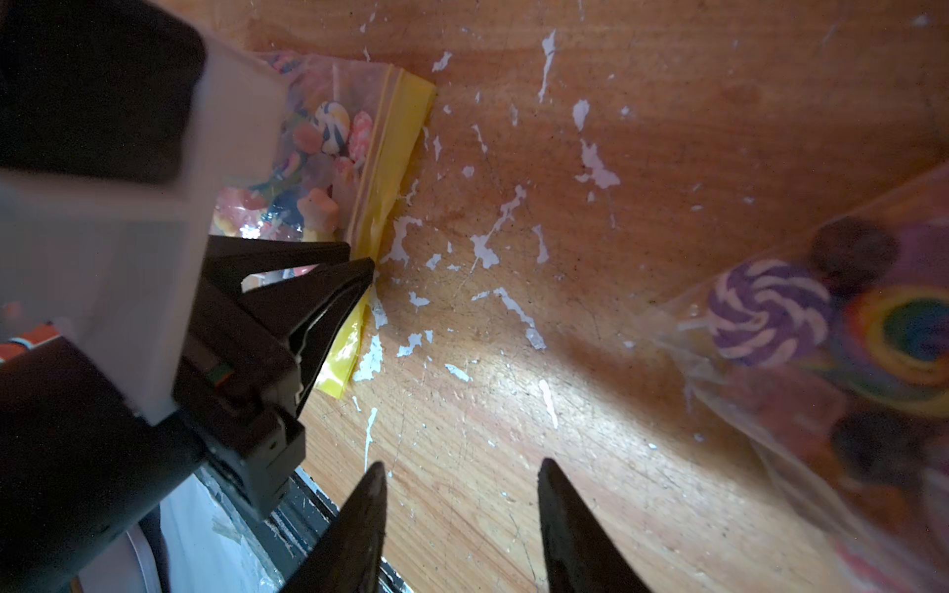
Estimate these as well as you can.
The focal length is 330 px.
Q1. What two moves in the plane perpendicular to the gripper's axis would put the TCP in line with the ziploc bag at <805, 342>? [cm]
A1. To line the gripper up with the ziploc bag at <805, 342> in its own frame, it should move 8 centimetres to the right and 4 centimetres up.

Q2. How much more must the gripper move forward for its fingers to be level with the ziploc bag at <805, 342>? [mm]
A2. Counting only the direction the gripper points, the ziploc bag at <805, 342> is ahead of the jaw tips by 6 millimetres.

